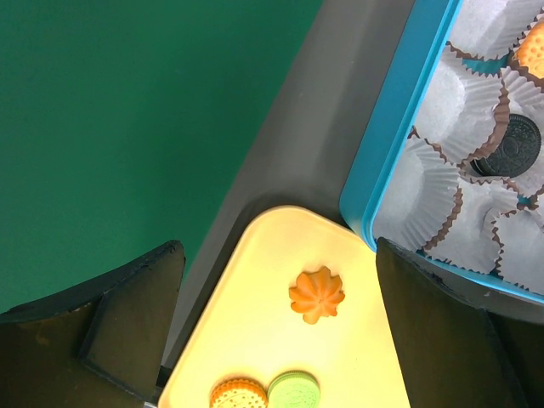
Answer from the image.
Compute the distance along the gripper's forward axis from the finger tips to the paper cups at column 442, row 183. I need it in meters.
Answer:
0.075 m
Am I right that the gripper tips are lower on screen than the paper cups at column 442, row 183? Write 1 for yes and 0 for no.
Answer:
1
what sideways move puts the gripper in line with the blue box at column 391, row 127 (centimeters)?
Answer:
right: 6.5 cm
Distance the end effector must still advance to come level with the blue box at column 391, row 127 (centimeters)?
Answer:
7.6 cm
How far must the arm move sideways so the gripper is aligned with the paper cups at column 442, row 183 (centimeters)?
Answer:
right: 11.1 cm
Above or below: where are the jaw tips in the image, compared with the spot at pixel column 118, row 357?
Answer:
above
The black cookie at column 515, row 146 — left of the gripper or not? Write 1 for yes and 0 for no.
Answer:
0
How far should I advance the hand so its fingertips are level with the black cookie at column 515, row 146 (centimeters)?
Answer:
9.5 cm
